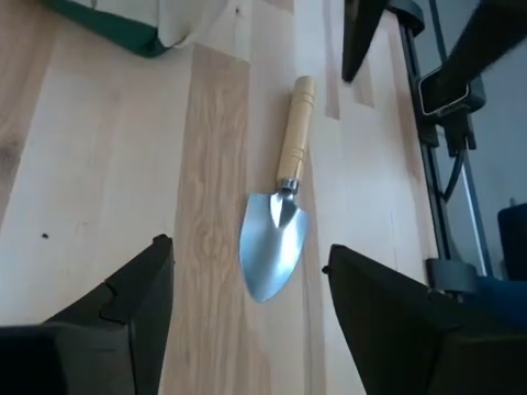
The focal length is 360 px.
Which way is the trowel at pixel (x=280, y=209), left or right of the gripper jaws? Right
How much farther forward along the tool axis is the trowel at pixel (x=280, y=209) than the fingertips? 13cm
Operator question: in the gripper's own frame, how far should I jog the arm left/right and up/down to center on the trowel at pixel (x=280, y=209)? 2cm right / 3cm down
